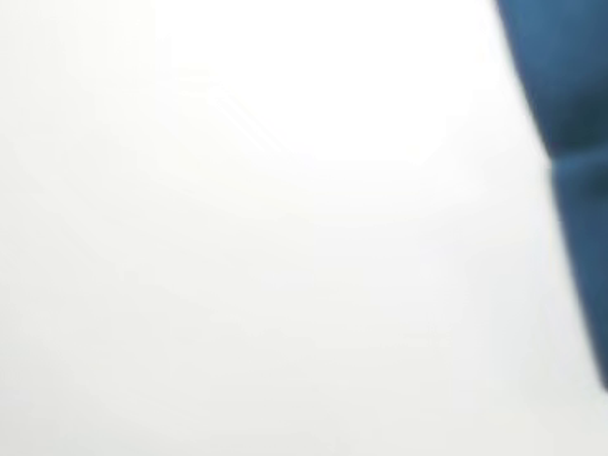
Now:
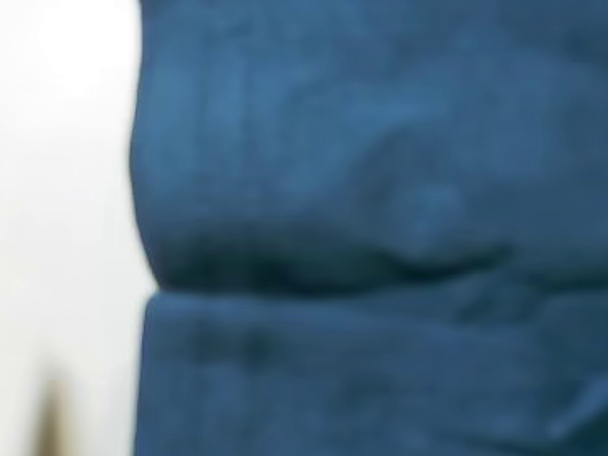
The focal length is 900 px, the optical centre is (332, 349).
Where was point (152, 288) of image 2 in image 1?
[548, 160]
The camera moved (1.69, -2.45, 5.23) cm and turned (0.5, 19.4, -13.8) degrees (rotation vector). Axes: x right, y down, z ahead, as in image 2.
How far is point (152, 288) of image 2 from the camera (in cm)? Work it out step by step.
Same point in image 1: (548, 160)
Lens distortion: small
Corrected for the turn = (548, 160) rotated by (-0.5, -19.4, 13.8) degrees = (278, 193)
Disparity in x = 278 - 152 = 126 px
Pixels from centre = 278 - 332 = -54 px
Depth = (focal length · move right - pixels from centre · move ahead) / disparity = (900 · 1.69 - (-54) · 5.23) / 126 = (1521 - (-282.42)) / 126 = 1803.42 / 126 = 14.3 cm
